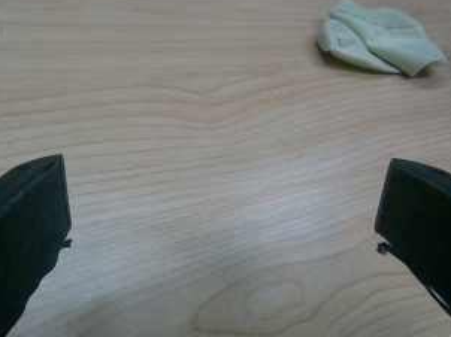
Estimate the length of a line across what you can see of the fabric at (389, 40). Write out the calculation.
Real size: about 9.5 cm
Edge pixels: (324, 25), (443, 53)
Apparent size = sqrt((443 - 324)^2 + (53 - 25)^2) = 122 px
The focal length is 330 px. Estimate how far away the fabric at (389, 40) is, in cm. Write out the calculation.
Depth = focal length * real size / apparent size = 330 * 9.5 / 122 = 25.7 cm
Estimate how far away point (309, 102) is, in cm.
20.5
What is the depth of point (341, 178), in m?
0.17
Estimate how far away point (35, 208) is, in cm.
7.3
